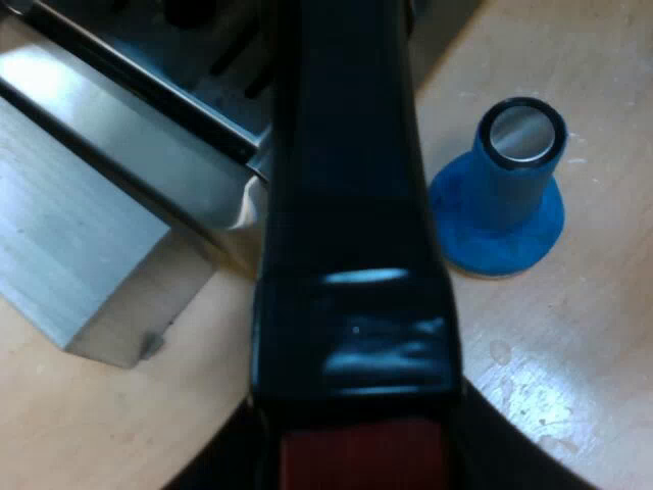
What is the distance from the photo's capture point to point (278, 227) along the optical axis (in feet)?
0.29

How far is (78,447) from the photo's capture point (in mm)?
241

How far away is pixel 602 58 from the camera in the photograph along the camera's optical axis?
26.2 centimetres

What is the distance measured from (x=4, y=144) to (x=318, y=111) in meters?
0.17

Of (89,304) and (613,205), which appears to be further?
(613,205)

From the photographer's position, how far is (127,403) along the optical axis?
9.59 inches

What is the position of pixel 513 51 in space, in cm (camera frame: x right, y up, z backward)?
(7.7, 9.0, -26.8)

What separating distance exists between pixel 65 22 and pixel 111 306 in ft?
0.36

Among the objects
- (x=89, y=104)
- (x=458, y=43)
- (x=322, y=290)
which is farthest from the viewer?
(x=458, y=43)

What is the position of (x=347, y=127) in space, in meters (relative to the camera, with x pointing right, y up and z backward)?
(0.002, 0.021, -0.096)

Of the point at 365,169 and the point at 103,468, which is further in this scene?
the point at 103,468

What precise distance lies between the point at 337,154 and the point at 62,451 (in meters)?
0.20

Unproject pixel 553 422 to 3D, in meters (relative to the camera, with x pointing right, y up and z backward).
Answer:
(0.078, -0.057, -0.221)

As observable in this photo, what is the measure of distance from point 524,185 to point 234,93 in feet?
0.33

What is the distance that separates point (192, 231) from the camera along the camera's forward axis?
0.22m

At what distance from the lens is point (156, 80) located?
217 millimetres

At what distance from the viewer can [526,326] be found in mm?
232

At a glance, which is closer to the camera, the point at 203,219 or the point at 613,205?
the point at 203,219

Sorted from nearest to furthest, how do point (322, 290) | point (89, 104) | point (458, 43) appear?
1. point (322, 290)
2. point (89, 104)
3. point (458, 43)

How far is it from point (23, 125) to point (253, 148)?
0.09 m

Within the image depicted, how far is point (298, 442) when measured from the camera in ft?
0.26

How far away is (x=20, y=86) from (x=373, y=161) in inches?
7.53

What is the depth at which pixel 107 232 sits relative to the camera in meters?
0.21
